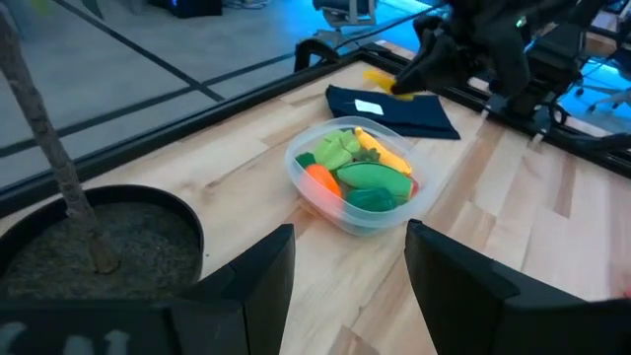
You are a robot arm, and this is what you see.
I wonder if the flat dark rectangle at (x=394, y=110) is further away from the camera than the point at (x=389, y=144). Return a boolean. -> True
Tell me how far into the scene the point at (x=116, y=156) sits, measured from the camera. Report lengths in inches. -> 15.1 inches
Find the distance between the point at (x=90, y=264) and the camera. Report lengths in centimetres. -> 20.8 centimetres
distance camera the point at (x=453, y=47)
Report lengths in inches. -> 12.7 inches
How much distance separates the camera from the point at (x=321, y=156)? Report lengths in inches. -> 16.0 inches
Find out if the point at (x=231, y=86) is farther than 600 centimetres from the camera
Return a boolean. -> False
